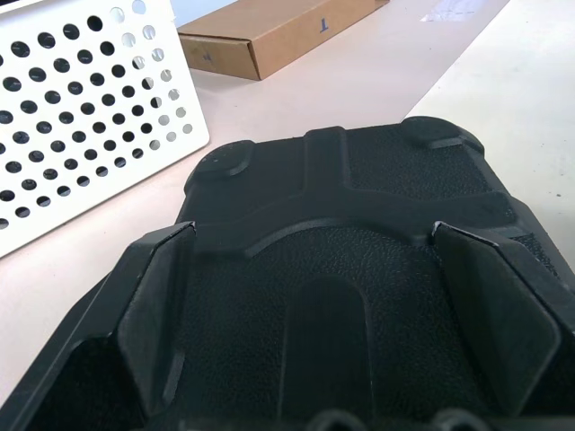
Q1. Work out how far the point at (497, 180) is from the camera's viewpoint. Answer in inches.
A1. 4.5 inches from the camera.

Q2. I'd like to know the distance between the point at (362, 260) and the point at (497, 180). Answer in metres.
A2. Around 0.056 metres.

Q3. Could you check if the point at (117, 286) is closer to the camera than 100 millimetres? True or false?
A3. true

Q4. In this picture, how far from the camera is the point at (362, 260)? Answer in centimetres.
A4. 9.7 centimetres or so.

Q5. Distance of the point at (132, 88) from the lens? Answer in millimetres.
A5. 240 millimetres or so.

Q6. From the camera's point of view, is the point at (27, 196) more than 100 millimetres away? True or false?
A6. true

